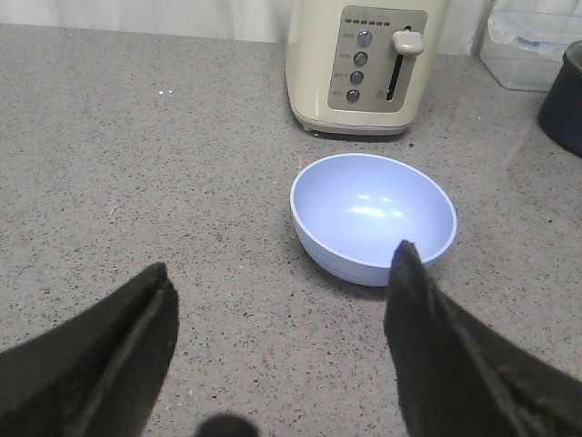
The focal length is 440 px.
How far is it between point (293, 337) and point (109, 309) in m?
0.259

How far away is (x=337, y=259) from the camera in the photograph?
12.65 inches

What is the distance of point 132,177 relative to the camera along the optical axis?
44.6cm

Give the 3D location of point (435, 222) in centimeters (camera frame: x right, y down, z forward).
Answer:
(12.1, 2.0, 37.6)

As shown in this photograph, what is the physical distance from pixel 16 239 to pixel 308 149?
296 mm

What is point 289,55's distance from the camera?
1.913ft

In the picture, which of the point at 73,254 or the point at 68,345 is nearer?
the point at 68,345

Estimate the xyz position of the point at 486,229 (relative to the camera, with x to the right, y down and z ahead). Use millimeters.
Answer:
(188, 30, 432)

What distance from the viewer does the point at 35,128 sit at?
0.495 metres

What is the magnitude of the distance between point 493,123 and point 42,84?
1.903ft

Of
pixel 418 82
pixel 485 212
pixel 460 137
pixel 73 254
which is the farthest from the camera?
pixel 460 137

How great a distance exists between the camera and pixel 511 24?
652 millimetres

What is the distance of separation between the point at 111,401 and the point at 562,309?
1.274ft

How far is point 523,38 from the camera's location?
0.614 metres

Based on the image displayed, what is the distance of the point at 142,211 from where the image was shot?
0.412 m

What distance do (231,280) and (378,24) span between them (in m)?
0.277

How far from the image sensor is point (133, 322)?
0.284 feet

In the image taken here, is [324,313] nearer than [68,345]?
No

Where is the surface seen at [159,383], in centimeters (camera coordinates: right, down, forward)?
(-2.8, 4.0, 9.6)

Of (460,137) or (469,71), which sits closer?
(460,137)

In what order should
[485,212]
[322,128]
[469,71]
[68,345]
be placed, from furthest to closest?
[469,71], [322,128], [485,212], [68,345]

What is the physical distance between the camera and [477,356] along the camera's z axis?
7.6 centimetres

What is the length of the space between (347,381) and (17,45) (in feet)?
2.120
